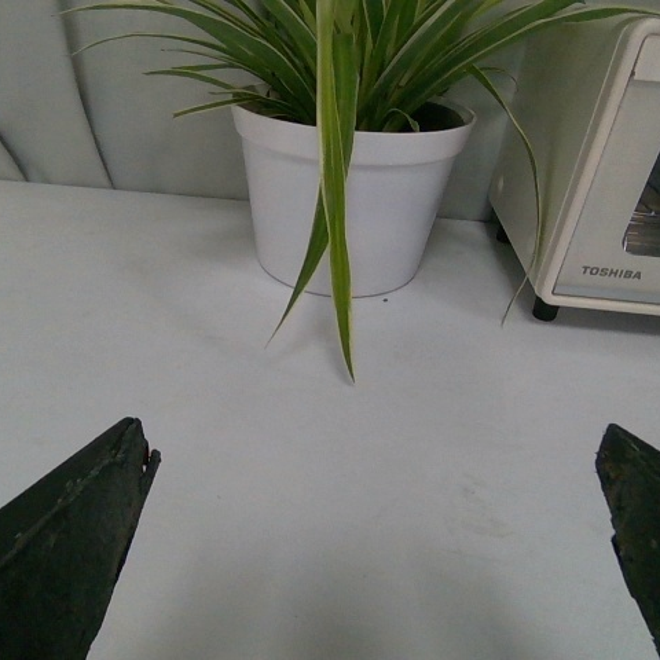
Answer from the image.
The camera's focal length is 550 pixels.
How big is the sideways gap from the hand to the oven, and which way (metres)? Reply in plain English.
=> The side offset from the fingertips to the oven works out to 0.174 m to the right.
How far in the gripper's pointing direction does the oven lie beyond the fingertips (metres)? Reply in plain English.
=> Projected onto the approach axis, the distance from the fingertips to the oven comes to 0.256 m.
Please tell me if, in the camera image, the end effector must shift up or down to be aimed at the oven. Reply in plain English.
=> From the wrist cam's viewpoint, getting the tool on the oven means going up.
